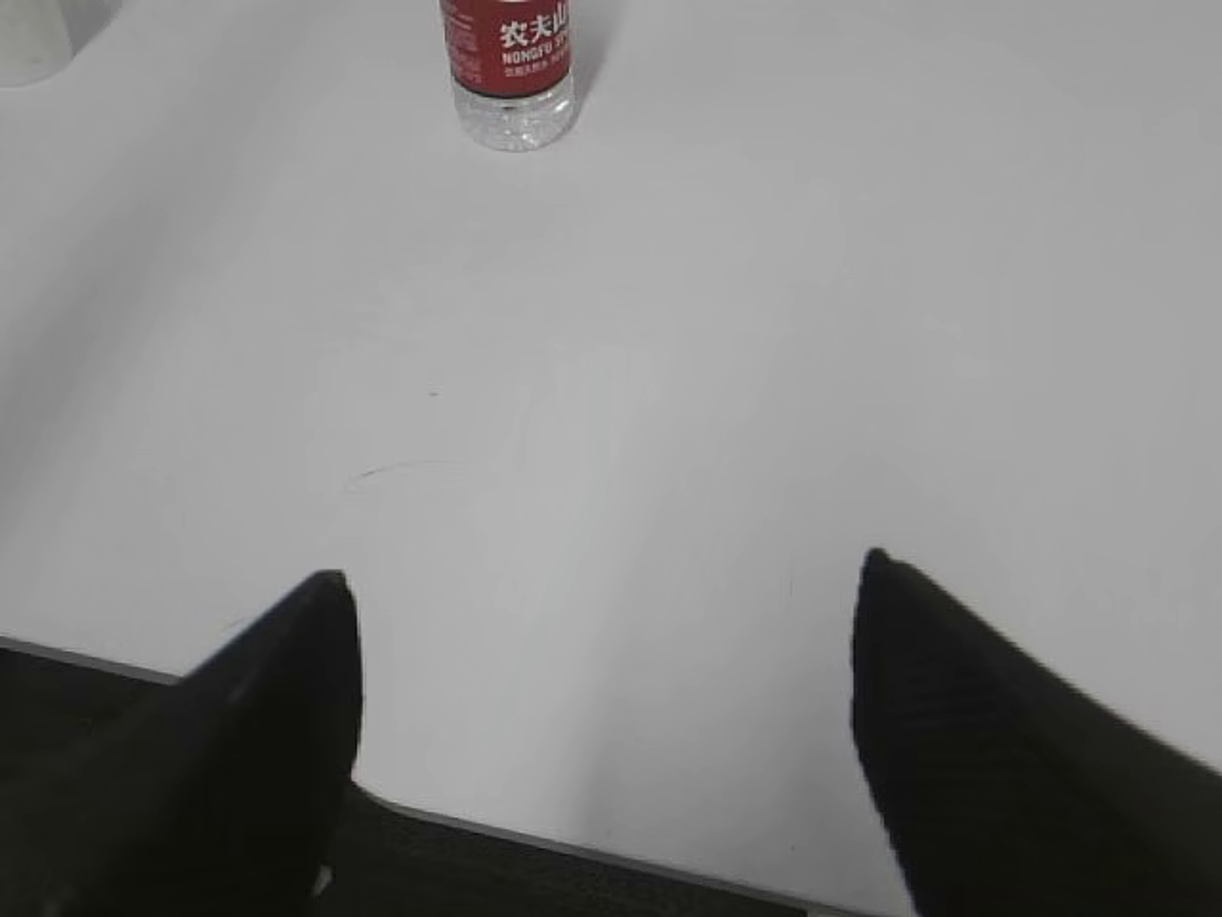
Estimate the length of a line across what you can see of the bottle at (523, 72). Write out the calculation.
True size ≈ 5.9 cm
Edges: (452, 77), (569, 69)
Size in the image = √((569 − 452)² + (77 − 69)²) = 117 px
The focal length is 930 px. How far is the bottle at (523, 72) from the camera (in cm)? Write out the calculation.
Depth = focal length × true size ÷ size in the image = 930 × 5.9 ÷ 117 = 46.9 cm
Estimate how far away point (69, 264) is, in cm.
45.0
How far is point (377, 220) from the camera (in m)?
0.466
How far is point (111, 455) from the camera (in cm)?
38.9
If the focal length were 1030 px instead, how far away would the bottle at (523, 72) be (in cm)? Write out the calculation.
Depth = focal length × true size ÷ size in the image = 1030 × 5.9 ÷ 117 = 51.9 cm
